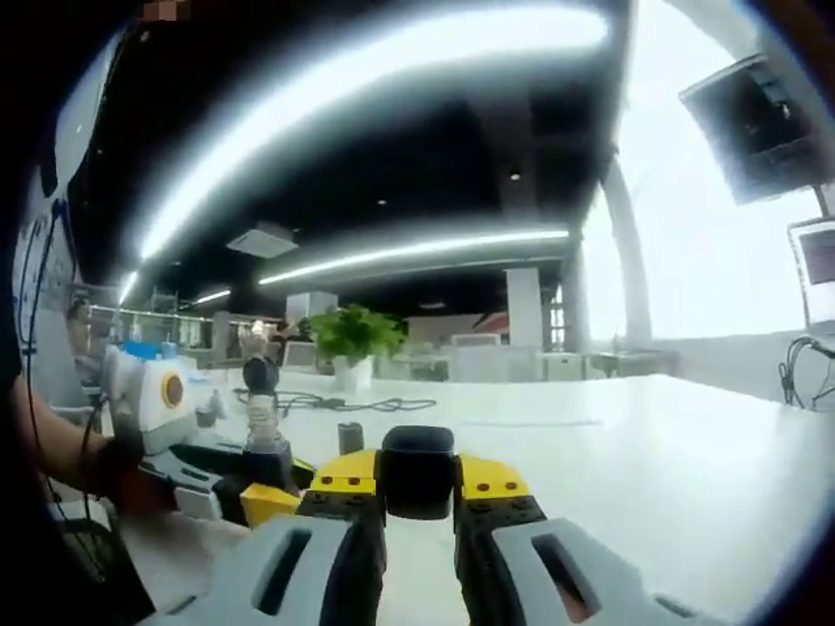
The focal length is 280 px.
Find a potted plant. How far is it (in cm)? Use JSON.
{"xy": [352, 333], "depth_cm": 88.6}
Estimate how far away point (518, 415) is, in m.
0.597
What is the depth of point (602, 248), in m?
2.786
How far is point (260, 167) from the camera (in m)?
2.049
